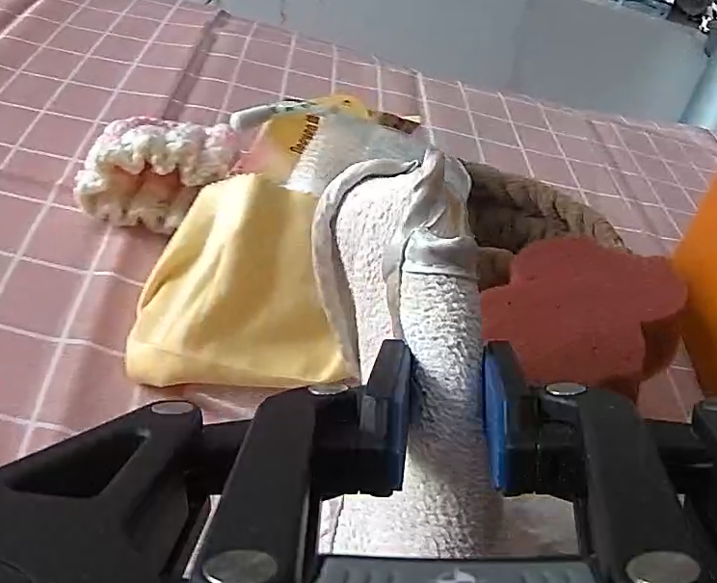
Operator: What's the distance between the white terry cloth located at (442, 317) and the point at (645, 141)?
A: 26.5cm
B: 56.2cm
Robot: B
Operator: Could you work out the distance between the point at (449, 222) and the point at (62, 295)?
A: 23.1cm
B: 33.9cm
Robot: A
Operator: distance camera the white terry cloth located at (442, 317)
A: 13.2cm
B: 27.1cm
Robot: A
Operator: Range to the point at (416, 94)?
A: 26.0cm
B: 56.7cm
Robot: B
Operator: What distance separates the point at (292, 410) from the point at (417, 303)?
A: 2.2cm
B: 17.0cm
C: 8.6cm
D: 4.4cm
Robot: D
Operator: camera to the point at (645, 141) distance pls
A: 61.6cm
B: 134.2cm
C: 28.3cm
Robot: A
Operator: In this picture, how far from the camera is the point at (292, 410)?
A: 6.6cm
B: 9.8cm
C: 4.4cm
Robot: B
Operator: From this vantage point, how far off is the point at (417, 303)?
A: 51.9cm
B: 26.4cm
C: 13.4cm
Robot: C
